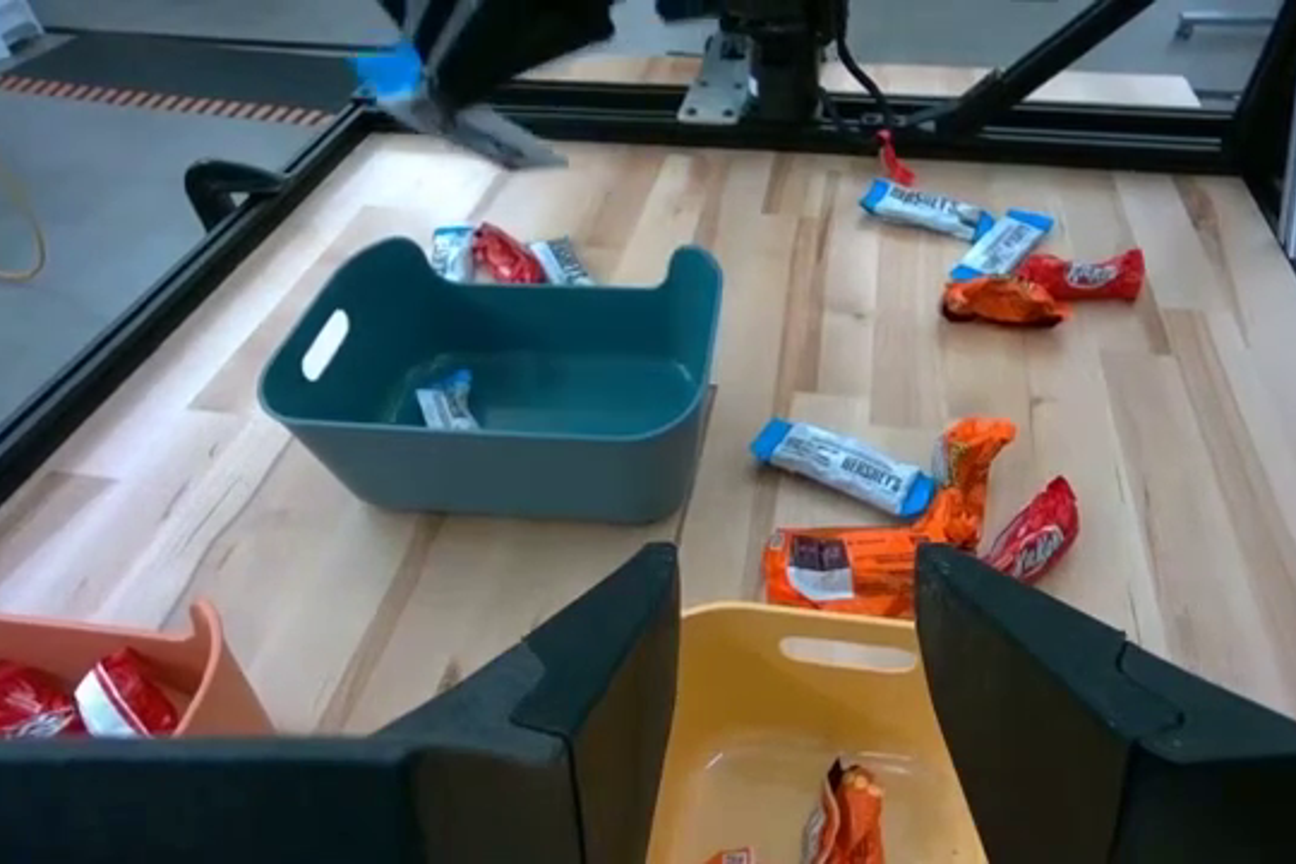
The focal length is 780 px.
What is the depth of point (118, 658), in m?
0.29
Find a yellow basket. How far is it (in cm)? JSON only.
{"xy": [800, 694], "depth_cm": 28.8}
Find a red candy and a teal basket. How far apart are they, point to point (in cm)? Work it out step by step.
Red candy: at (1035, 541), depth ≈ 34.8 cm
Teal basket: at (586, 358), depth ≈ 45.5 cm
Gap in the image plane ≈ 23.9 cm
Depth gap = 45.5 - 34.8 = 10.7 cm
Straight-line distance = √(gap in the image plane² + depth gap²) = √(23.9² + 10.7²) = 26.2 cm
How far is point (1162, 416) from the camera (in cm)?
42.6
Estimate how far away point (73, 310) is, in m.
1.90
